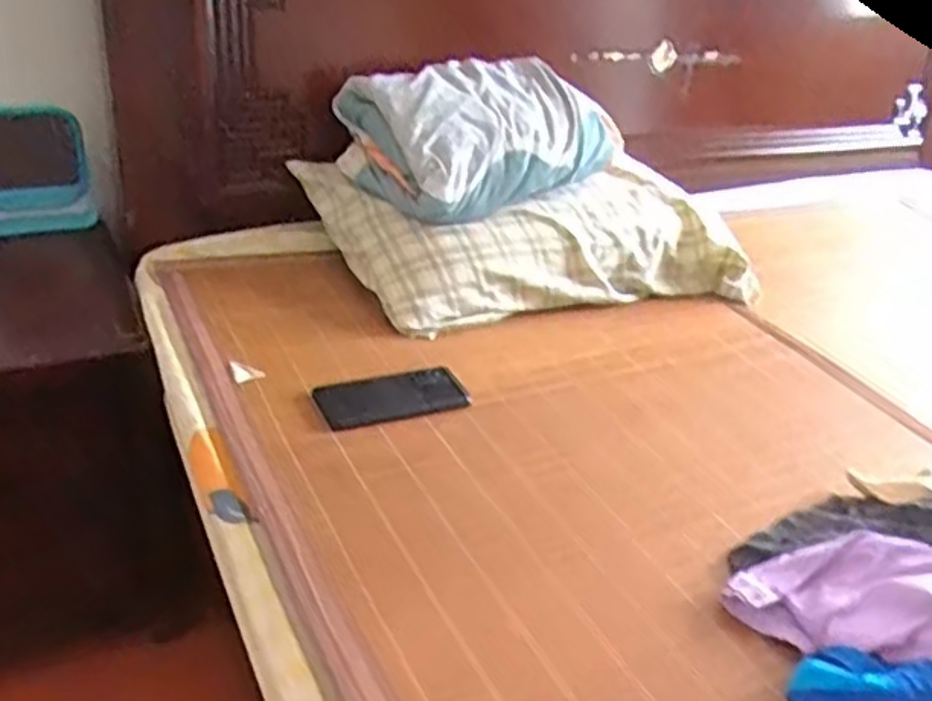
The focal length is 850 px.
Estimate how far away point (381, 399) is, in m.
0.932
